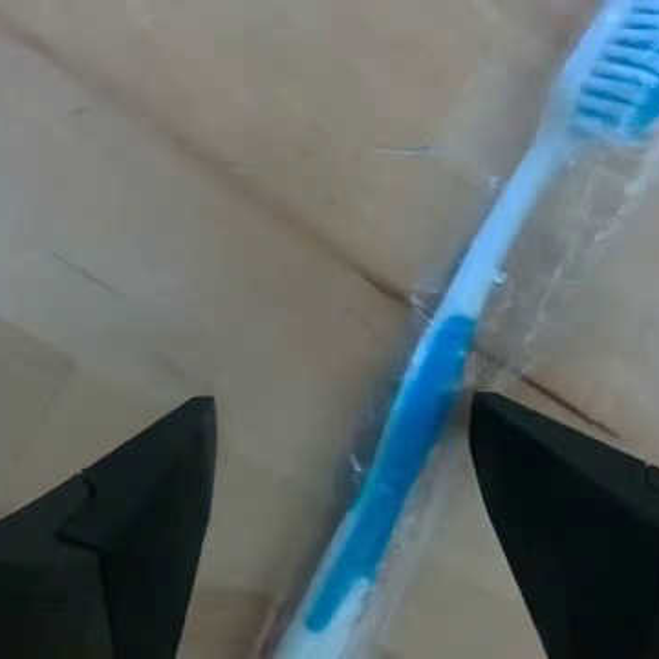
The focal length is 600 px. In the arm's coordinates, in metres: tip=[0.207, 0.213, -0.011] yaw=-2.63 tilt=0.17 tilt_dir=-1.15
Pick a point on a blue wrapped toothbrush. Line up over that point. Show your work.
Blue wrapped toothbrush: at (449, 357)
Where the gripper would land: (356, 425)
Offset right in the picture ≈ 0.016 m
Offset up in the picture ≈ 0.014 m
Picture right, in the arm's axes = (cos(yaw), sin(yaw)) = (cos(-2.63), sin(-2.63)) = (-0.872, -0.490)
Picture up, in the arm's axes = (-sin(yaw), cos(yaw)) = (0.490, -0.872)
Move = offset right * picture right + offset up * picture up = 0.016 * (-0.872, -0.490) + 0.014 * (0.490, -0.872) = (-0.007, -0.020) m
New position = tip + move = (0.207, 0.213) + (-0.007, -0.020) = (0.200, 0.193) m
Length of the move = sqrt((-0.007)^2 + (-0.020)^2) = 0.021 m
Lined up to begin with (within 0.02 m)? 0.021 >= 0.02, so no
